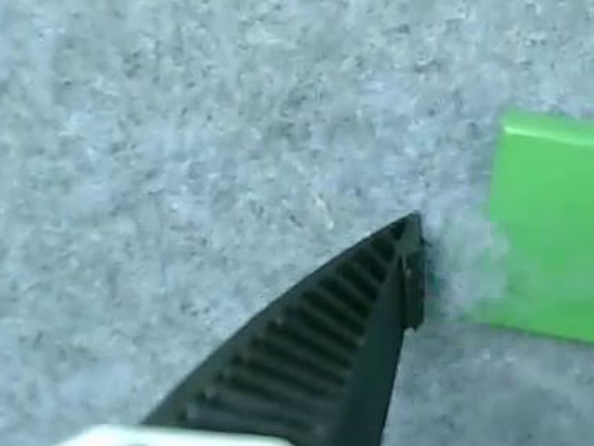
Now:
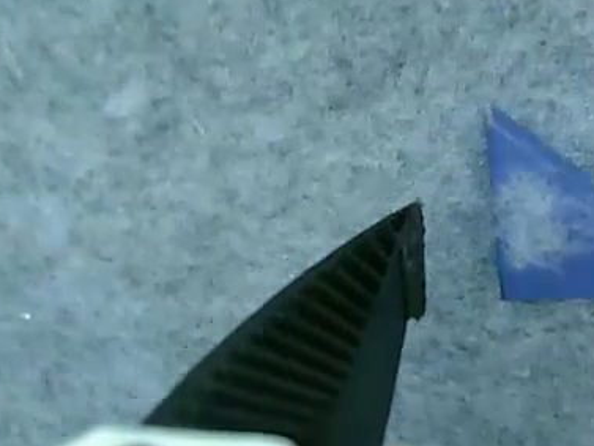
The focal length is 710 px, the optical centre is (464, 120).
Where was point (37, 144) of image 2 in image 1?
hidden
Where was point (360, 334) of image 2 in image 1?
on the gripper
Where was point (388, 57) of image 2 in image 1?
out of view
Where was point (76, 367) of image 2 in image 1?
out of view
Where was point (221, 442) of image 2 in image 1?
on the gripper
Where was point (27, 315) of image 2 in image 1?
out of view
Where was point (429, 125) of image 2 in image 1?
out of view
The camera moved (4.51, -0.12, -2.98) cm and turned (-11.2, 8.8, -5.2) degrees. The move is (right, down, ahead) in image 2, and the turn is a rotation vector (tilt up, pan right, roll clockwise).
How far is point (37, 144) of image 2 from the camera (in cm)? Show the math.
In image 1: hidden, so can't triangulate
Depth by eye ≈ 15.3 cm
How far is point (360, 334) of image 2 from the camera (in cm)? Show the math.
In image 1: it moves with the camera, so can't triangulate
Depth by eye ≈ 9.8 cm
